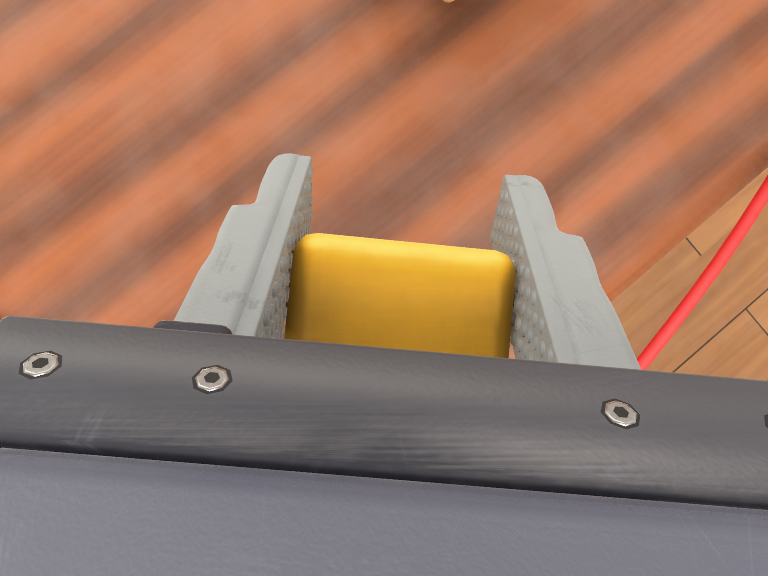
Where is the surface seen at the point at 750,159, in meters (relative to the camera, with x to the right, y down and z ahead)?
(0.223, -0.078, 0.359)

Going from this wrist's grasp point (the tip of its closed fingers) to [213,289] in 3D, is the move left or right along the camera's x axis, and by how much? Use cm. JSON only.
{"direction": "left", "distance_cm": 3.6}

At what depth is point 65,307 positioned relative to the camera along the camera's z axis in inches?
13.26

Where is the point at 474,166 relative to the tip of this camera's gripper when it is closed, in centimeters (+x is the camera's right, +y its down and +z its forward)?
(4.8, -4.7, 18.8)

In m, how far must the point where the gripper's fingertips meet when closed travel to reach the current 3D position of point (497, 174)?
0.203

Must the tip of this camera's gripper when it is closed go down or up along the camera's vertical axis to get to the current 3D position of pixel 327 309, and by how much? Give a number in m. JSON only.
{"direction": "down", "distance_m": 0.029}

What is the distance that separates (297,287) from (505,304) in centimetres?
4.5

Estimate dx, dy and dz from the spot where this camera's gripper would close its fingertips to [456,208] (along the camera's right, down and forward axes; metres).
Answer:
(0.037, -0.022, 0.186)

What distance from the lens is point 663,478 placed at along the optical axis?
0.216 ft

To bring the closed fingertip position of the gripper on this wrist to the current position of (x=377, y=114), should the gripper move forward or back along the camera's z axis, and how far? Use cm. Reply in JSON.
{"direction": "forward", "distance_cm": 18.7}

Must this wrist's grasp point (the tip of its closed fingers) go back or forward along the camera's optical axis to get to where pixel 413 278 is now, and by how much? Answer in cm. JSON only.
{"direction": "back", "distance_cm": 3.5}

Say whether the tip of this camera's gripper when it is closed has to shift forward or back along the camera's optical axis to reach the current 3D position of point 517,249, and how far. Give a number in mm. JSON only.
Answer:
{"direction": "back", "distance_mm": 31}

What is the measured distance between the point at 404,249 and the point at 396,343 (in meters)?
0.020

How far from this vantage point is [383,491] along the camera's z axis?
61mm

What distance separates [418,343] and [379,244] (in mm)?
23

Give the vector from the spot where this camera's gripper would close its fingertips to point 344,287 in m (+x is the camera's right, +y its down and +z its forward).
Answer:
(-0.014, 0.025, -0.036)

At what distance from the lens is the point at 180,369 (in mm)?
73

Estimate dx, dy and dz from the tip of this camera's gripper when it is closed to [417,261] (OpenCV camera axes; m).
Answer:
(0.002, 0.019, -0.035)

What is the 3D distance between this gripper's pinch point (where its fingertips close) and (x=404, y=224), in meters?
0.185

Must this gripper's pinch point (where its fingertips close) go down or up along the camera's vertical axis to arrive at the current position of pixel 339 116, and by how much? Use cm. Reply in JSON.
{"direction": "up", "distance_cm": 7.6}
